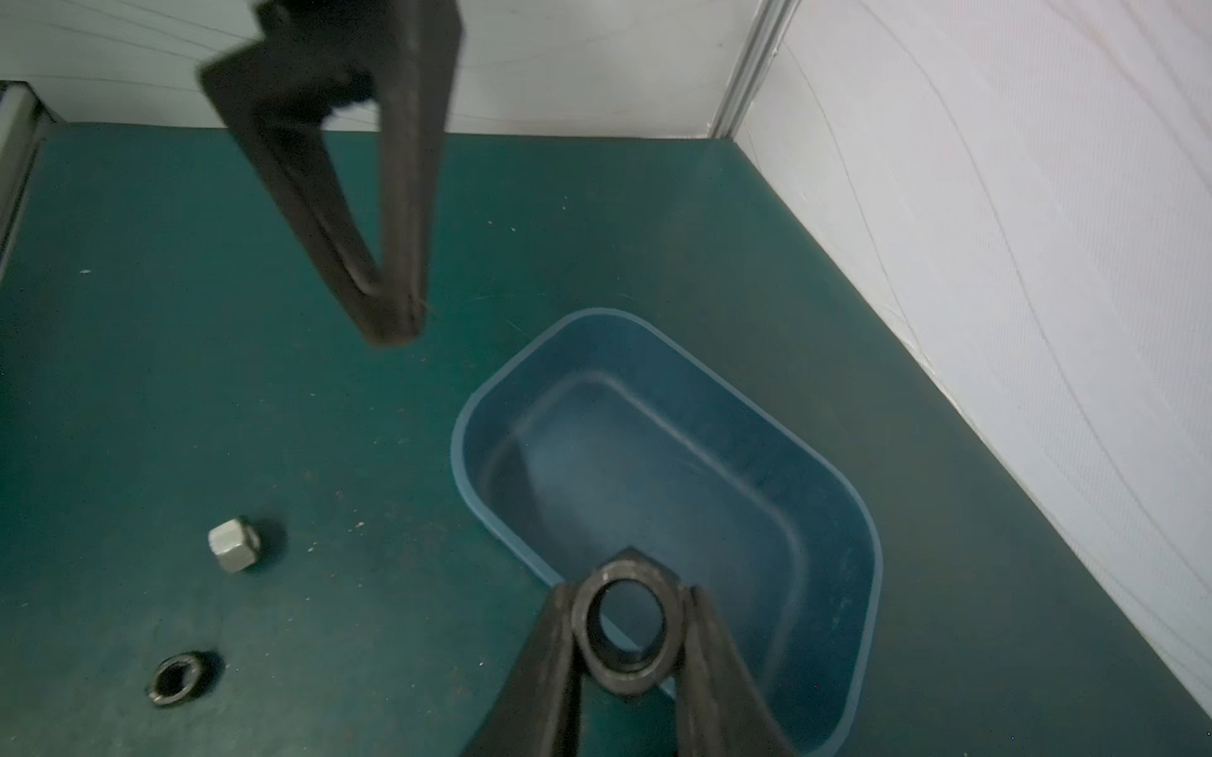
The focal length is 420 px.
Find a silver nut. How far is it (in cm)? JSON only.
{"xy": [233, 540], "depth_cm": 22.3}
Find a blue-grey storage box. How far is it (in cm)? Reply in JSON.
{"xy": [612, 450], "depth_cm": 32.2}
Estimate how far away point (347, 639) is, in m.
0.222
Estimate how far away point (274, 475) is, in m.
0.253
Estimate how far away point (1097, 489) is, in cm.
38.2
